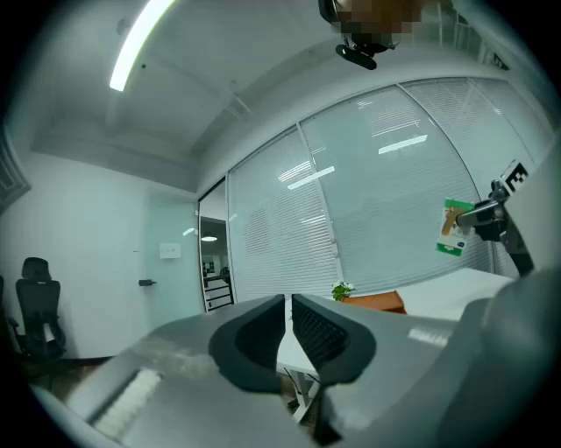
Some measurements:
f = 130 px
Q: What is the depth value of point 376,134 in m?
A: 0.715
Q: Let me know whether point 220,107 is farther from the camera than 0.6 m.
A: Yep.
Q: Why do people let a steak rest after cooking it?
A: Resting lets the juices settle back into the meat, so less runs out when it's sliced.
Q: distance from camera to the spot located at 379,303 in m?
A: 0.399
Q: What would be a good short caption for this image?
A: A gripper's fisheye view of a bright office with glass partitions.
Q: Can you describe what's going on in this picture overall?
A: This is a wide, fisheye view of a white-walled office with glass partitions and blinds, seen from behind a dark two-fingered gripper. A black office chair stands on the left, and a bit of greenery sits by a reddish-brown object near the glass. On the right, another dark gripper is by a green and white packet.
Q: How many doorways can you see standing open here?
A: There is one open doorway, toward the left side of the room.
